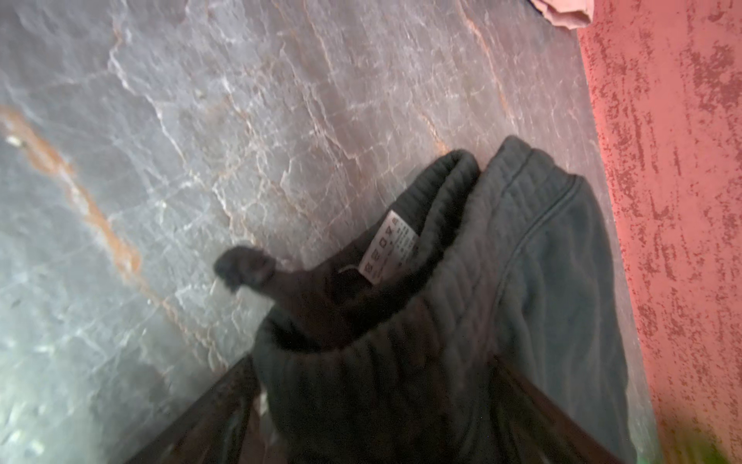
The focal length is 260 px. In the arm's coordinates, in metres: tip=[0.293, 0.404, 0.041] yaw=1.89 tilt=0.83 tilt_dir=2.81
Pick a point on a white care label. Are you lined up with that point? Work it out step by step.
White care label: at (387, 244)
Where the gripper would land if lowered straight down: (329, 354)
Error right in the image ≈ 0.023 m
Error up in the image ≈ 0.046 m
Image right, in the arm's axes = (cos(yaw), sin(yaw)) = (cos(1.89), sin(1.89)) = (-0.314, 0.949)
Image up, in the arm's axes = (-sin(yaw), cos(yaw)) = (-0.949, -0.314)
Move = error right × image right + error up × image up = 0.023 × (-0.314, 0.949) + 0.046 × (-0.949, -0.314) = (-0.051, 0.007) m
Goal = tip + move = (0.293, 0.404) + (-0.051, 0.007) = (0.242, 0.411) m
Length of the move = √((-0.051)² + 0.007²) = 0.051 m
Lined up (within 0.02 m)? 0.051 ≥ 0.02, so no
